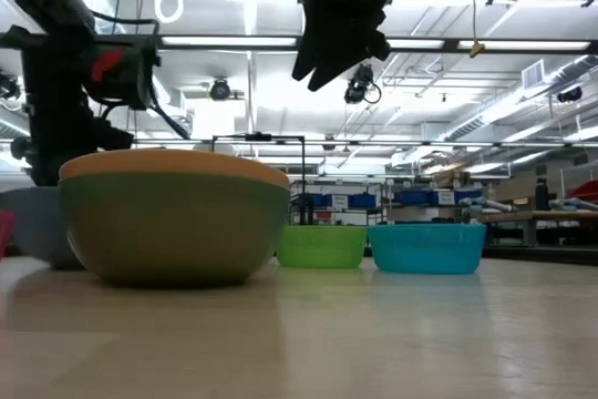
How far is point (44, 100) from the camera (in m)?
0.380
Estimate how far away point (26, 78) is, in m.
0.380
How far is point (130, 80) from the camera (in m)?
0.378
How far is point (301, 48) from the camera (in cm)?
38.5
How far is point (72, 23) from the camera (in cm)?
36.5
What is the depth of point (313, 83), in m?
0.426
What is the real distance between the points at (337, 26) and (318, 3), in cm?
2.8
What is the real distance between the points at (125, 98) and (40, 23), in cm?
11.7
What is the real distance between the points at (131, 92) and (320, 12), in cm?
21.2
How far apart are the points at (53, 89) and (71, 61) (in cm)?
3.5
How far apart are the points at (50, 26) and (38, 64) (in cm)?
5.1
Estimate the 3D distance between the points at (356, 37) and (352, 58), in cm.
2.6
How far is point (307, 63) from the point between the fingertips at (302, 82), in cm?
3.2
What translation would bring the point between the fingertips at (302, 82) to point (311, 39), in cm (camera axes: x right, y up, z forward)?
0.5, 3.3, -3.7
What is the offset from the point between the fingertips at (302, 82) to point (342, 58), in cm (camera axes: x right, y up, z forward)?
4.5, 2.7, -0.2
